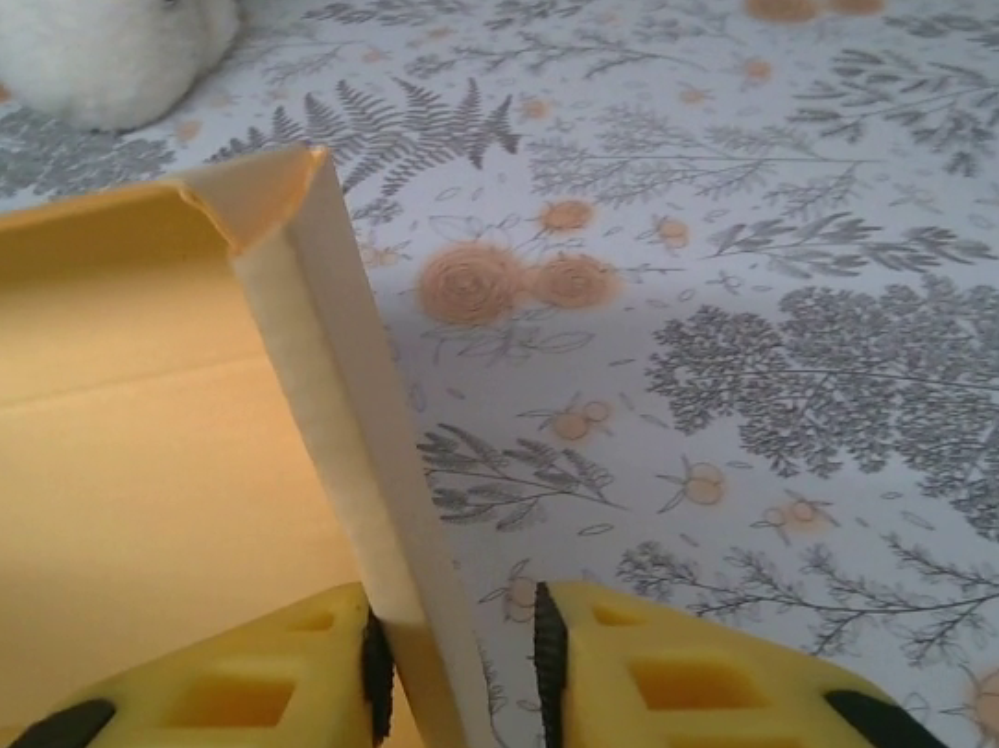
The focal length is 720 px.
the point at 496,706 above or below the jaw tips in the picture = below
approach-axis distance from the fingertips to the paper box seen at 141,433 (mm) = 53
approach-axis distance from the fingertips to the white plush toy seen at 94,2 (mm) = 297
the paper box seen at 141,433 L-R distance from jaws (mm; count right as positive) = -64
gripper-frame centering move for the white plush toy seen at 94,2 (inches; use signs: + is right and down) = [-6.6, -2.9]
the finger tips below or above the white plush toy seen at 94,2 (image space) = below
